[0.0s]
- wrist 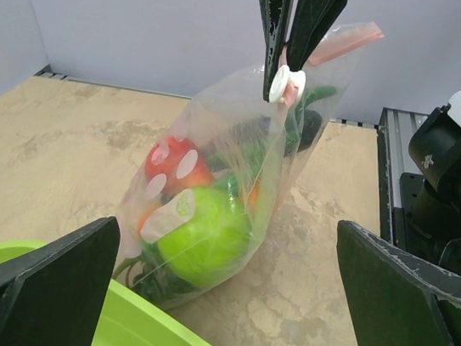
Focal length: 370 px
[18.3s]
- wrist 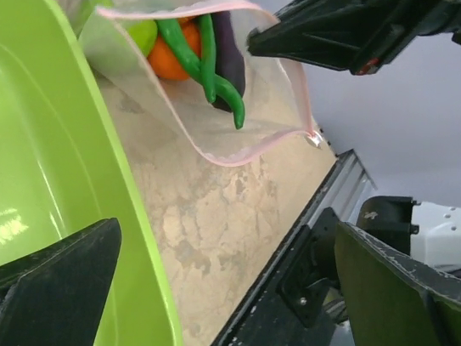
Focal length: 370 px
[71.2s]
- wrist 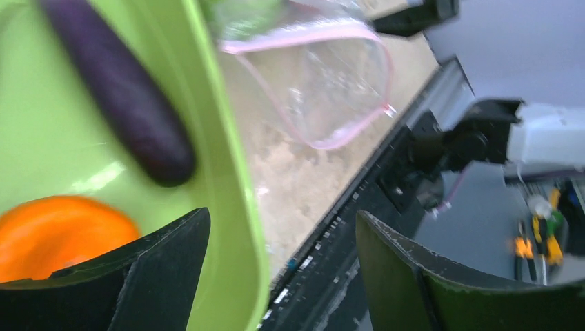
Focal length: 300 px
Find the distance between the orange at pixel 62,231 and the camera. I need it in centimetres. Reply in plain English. The orange at pixel 62,231 lies at roughly 17.9 cm from the camera.
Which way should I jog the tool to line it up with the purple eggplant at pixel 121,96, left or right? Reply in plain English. Relative to my fingers, the purple eggplant at pixel 121,96 is on my left.
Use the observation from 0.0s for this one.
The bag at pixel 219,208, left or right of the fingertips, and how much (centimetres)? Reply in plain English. To be in line with the bag at pixel 219,208, the fingertips should slide 1.1 cm left.
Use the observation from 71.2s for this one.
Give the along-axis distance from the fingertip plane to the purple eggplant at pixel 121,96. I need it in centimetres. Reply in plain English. The remaining forward travel before the fingers are even with the purple eggplant at pixel 121,96 is 9.6 cm.
